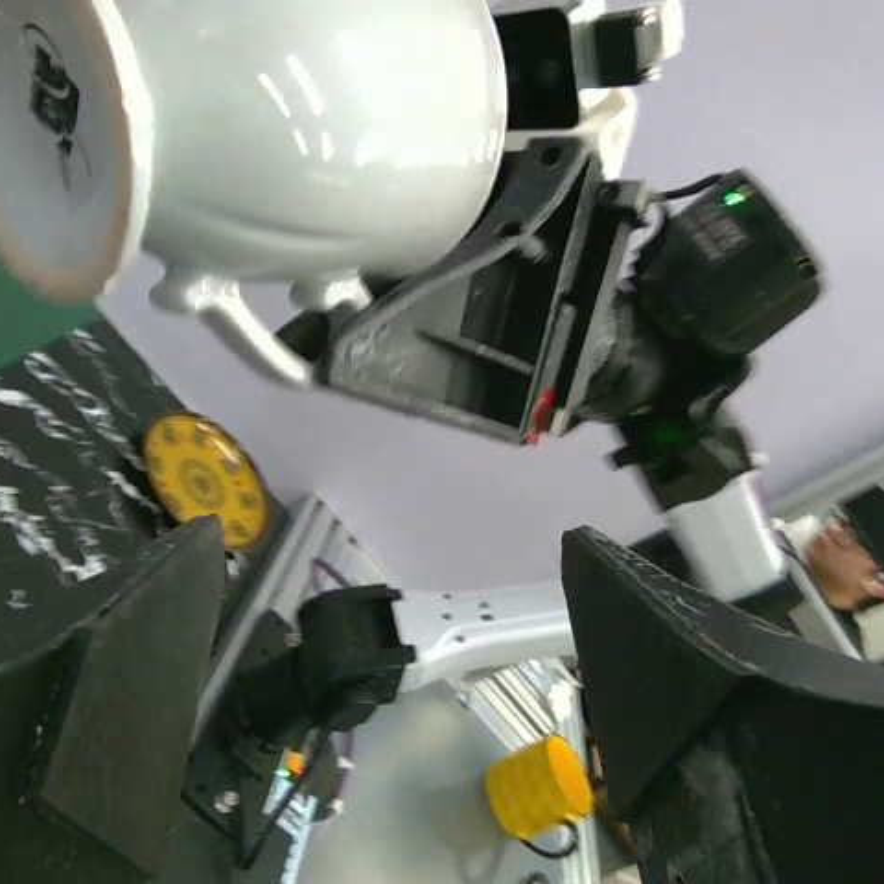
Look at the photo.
Estimate how far the mug located at <310, 146> sits to the left or right of the gripper tips. I need it in millimeters. A rough figure will do. -> 16 mm to the left, roughly.
Along the direction of approach, how far does the mug located at <310, 146> lie ahead of the tips? I need it in millimeters. A rough figure will do. -> I'd say 50 mm.
